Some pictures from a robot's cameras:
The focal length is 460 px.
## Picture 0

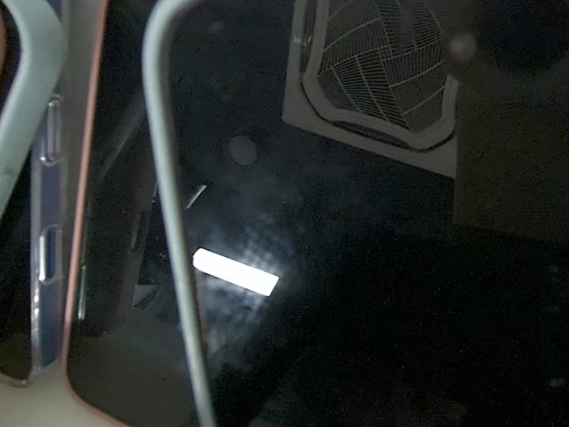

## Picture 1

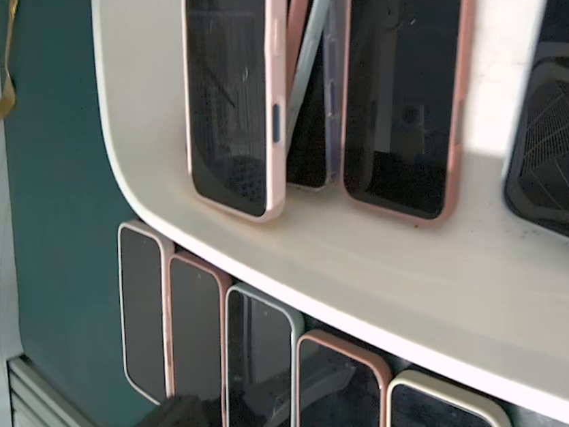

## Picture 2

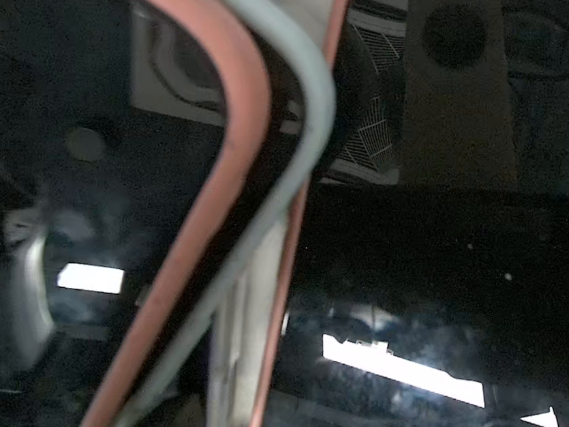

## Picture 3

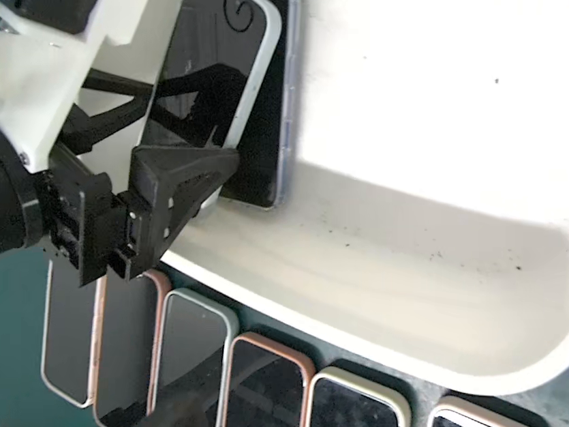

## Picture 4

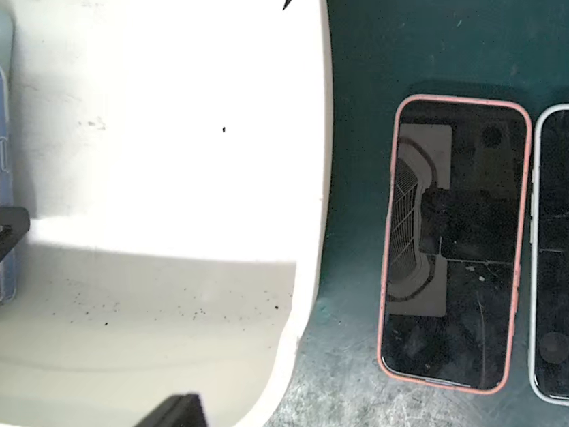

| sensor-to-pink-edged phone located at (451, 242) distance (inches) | 10 |
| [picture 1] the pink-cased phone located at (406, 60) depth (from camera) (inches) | 9 |
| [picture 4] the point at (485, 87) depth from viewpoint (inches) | 9 |
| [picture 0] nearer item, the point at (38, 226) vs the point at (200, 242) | point at (200, 242) |
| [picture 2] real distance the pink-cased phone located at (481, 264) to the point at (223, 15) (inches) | 3 |
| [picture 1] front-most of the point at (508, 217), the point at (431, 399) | point at (508, 217) |
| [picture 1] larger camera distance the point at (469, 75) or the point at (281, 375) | point at (281, 375) |
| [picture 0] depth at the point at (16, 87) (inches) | 6 |
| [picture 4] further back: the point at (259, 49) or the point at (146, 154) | point at (146, 154) |
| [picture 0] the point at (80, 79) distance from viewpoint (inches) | 7 |
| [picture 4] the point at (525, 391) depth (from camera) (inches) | 10 |
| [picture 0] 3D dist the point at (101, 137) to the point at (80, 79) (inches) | 1 |
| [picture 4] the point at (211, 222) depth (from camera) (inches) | 12 |
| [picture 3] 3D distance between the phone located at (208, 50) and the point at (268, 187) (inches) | 4 |
